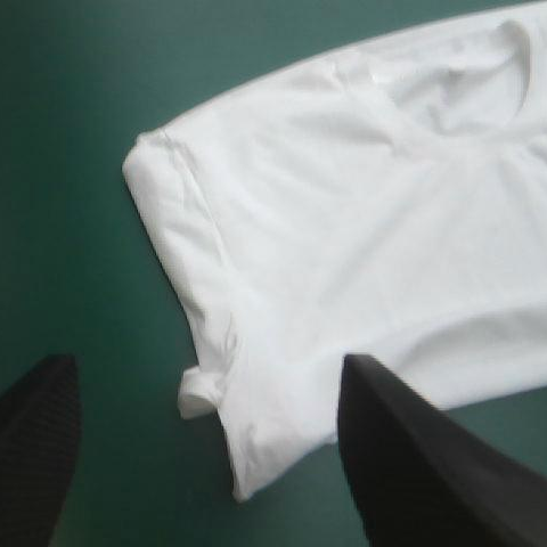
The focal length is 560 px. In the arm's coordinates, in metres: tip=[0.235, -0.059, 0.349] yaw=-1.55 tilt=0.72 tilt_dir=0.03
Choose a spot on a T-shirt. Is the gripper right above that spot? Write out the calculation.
T-shirt: at (360, 228)
Where the gripper would land: (218, 436)
Offset right in the image ~ 0.110 m
Offset up in the image ~ 0.143 m
Image right, in the arm's axes = (cos(yaw), sin(yaw)) = (cos(-1.55), sin(-1.55)) = (0.021, -1.000)
Image up, in the arm's axes = (-sin(yaw), cos(yaw)) = (1.000, 0.021)
Move = offset right * image right + offset up * image up = 0.110 * (0.021, -1.000) + 0.143 * (1.000, 0.021) = (0.145, -0.107) m
New position = tip + move = (0.235, -0.059) + (0.145, -0.107) = (0.380, -0.166) m
Length of the move = sqrt(0.145**2 + (-0.107)**2) = 0.180 m
Lined up (within 0.02 m)? 0.180 >= 0.02, so no
